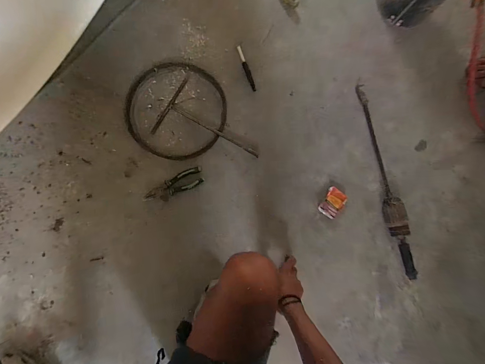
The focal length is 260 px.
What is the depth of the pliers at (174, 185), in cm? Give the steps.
Edges: (143, 198), (201, 171)
Real size across the view ≈ 17.8 cm
Apparent size = √((201 − 143)² + (198 − 171)²) = 64 px
Depth = focal length × real size ÷ apparent size = 260 × 17.8 ÷ 64 = 72.3 cm
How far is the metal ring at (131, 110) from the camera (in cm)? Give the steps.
Edges: (123, 108), (227, 108)
Real size across the view ≈ 30.9 cm
Apparent size = 227 − 123 = 104 px
Depth = focal length × real size ÷ apparent size = 260 × 30.9 ÷ 104 = 77.2 cm
